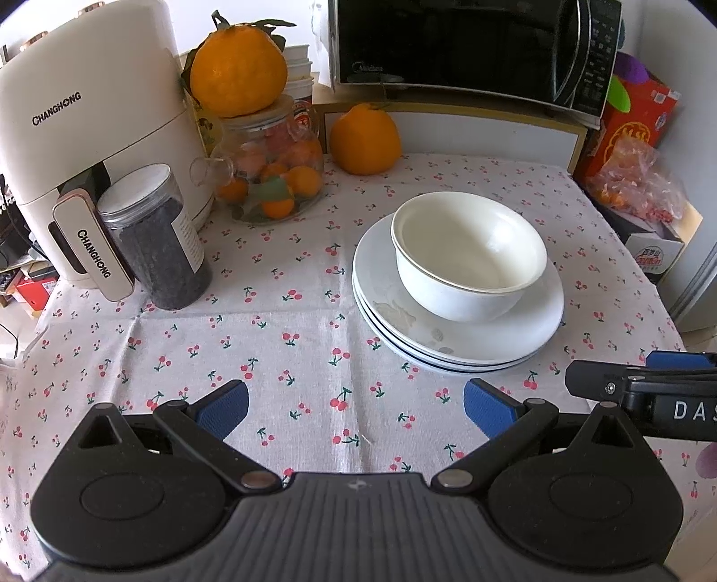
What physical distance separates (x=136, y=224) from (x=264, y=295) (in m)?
0.131

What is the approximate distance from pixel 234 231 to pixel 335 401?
0.232 metres

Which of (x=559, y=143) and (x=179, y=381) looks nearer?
(x=179, y=381)

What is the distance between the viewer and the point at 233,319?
27.7cm

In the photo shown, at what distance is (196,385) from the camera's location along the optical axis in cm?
23.6

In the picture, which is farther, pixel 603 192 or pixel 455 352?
pixel 603 192

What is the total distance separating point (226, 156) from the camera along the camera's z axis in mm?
303

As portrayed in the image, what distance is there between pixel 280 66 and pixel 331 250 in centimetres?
19.4

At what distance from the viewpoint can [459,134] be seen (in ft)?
1.565

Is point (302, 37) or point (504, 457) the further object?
point (302, 37)

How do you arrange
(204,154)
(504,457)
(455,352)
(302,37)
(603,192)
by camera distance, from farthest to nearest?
(603,192), (302,37), (204,154), (455,352), (504,457)

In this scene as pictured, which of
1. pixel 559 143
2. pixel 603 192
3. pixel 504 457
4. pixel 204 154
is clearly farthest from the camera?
pixel 603 192

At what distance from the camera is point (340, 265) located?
1.035 feet

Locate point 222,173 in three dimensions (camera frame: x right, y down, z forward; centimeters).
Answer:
(-13.6, -13.3, 30.1)

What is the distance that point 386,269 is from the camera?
27.5 cm

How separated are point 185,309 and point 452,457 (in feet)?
0.853

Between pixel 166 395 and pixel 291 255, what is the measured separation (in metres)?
0.177

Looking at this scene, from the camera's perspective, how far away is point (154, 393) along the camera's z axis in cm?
23.0

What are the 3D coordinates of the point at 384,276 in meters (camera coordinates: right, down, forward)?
(0.024, -0.023, 0.269)

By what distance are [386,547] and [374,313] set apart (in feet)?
0.627

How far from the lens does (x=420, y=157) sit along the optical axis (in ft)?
1.551

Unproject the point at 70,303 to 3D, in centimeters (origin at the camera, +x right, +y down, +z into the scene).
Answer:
(-34.5, 0.0, 29.3)

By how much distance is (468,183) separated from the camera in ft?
1.397
